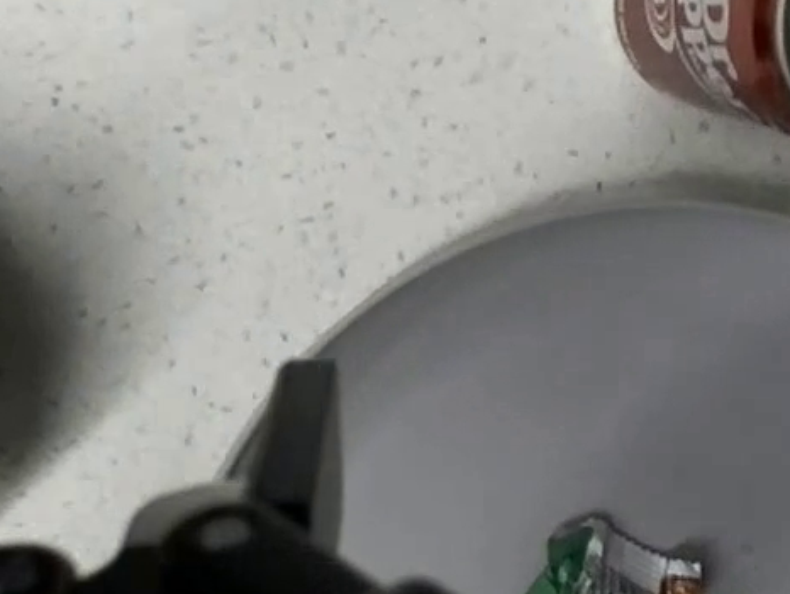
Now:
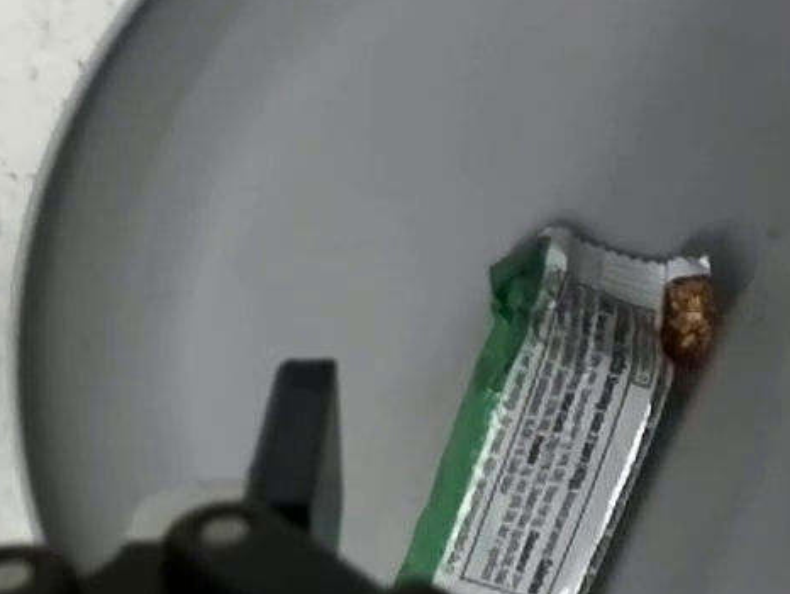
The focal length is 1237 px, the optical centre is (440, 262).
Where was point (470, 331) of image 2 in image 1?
[527, 586]
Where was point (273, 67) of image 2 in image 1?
[425, 368]
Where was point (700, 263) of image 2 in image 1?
[694, 567]
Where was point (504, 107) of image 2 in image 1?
[580, 426]
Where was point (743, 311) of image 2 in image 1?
out of view
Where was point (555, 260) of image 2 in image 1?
[594, 547]
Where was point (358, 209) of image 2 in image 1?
[458, 477]
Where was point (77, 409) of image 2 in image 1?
hidden
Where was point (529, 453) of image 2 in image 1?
out of view
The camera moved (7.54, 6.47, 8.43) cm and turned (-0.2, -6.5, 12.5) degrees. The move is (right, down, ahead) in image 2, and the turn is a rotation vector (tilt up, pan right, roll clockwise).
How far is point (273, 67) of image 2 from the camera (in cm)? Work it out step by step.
Same point in image 1: (425, 368)
Lens distortion: small
Without the rotation = (425, 368) rotated by (0.2, 6.5, -12.5) degrees = (588, 350)
Shift in x = 588 - 273 = 315 px
Pixels from centre = 588 - 440 = 148 px
Depth = (focal length * move right - pixels from centre * move ahead) / shift = (1237 * 7.54 - 148 * 8.43) / 315 = (9326.98 - 1247.64) / 315 = 8079.34 / 315 = 25.6 cm
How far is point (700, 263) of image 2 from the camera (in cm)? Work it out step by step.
Same point in image 1: (694, 567)
Lens distortion: small
Without the rotation = (694, 567) rotated by (0.2, 6.5, -12.5) degrees = (906, 493)
Shift in y = 493 - 263 = 230 px
Pixels from centre = 493 - 262 = 231 px
Depth = (focal length * move down - pixels from centre * move ahead) / shift = (1237 * 6.47 - 231 * 8.43) / 230 = (8003.39 - 1947.33) / 230 = 6056.06 / 230 = 26.3 cm
